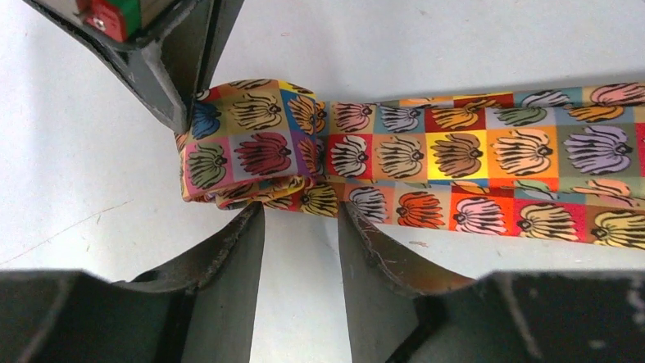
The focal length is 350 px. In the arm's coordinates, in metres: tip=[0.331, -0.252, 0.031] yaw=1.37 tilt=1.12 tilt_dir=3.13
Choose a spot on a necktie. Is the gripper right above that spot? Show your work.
Necktie: pixel (503, 164)
Where the gripper would land: (312, 212)
Error right in the picture ≈ 0.083 m
Error up in the picture ≈ 0.016 m
Picture right, in the arm's axes = (cos(yaw), sin(yaw)) = (cos(1.37), sin(1.37)) = (0.199, 0.980)
Picture up, in the arm's axes = (-sin(yaw), cos(yaw)) = (-0.980, 0.199)
Move = error right · picture right + error up · picture up = 0.083 · (0.199, 0.980) + 0.016 · (-0.980, 0.199) = (0.001, 0.085) m
Target = tip + move = (0.331, -0.252) + (0.001, 0.085) = (0.332, -0.167) m
Distance to move = √(0.001² + 0.085²) = 0.085 m
Lined up (within 0.02 m)? 0.085 ≥ 0.02, so no
